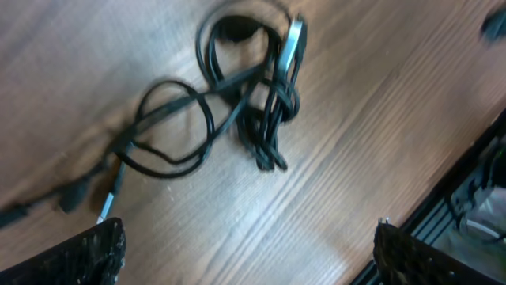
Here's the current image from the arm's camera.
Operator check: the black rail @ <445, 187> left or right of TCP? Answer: right
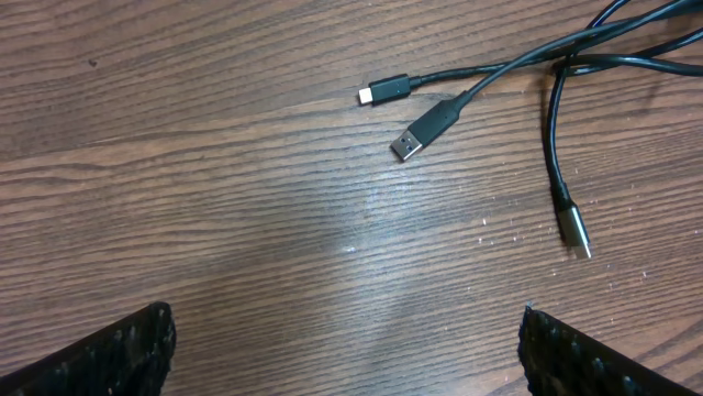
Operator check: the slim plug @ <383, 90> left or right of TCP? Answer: right
